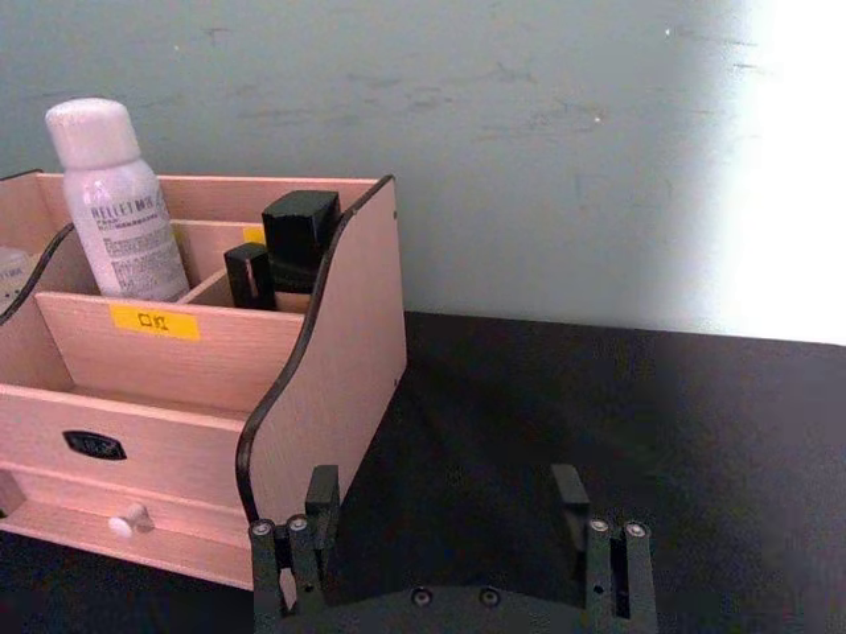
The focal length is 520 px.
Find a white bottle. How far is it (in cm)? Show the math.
Pixel: (113, 192)
Endpoints: (71, 217), (159, 188)
Size in pixels = sqrt((159 - 71)^2 + (217 - 188)^2) = 93 px
Real size: about 4.4 cm
Distance from the camera = focal length * real size / size in pixels = 520 * 4.4 / 93 = 24.6 cm
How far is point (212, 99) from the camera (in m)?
0.409
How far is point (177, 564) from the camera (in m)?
0.238
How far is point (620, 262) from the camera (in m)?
0.397
